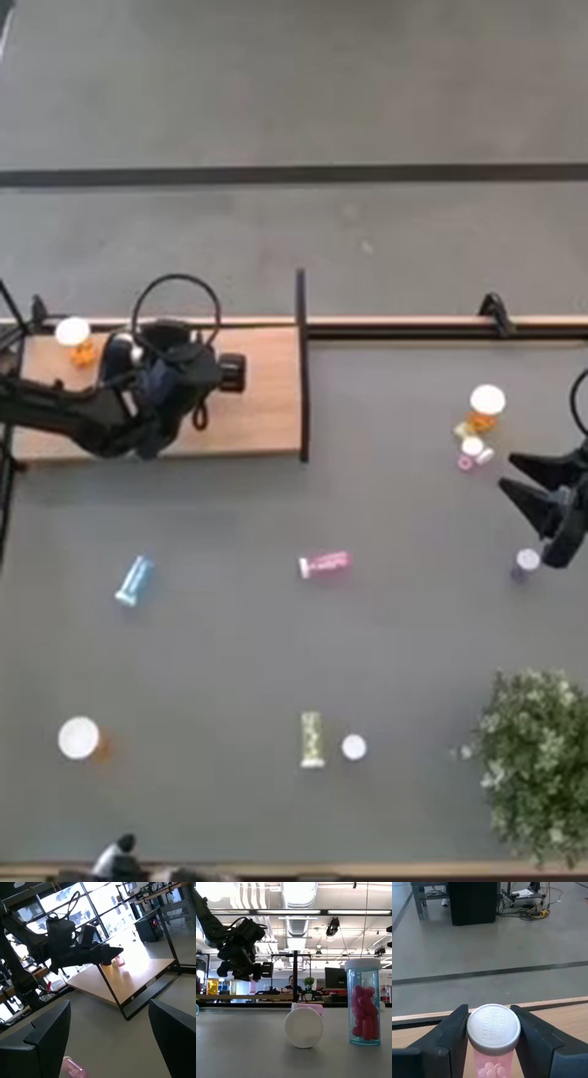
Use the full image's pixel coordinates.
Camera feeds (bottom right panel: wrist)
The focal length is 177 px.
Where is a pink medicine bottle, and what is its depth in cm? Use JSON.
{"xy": [492, 1040], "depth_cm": 7.9}
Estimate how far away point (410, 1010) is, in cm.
132.8
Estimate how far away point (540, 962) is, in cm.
171.7
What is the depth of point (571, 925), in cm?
227.0
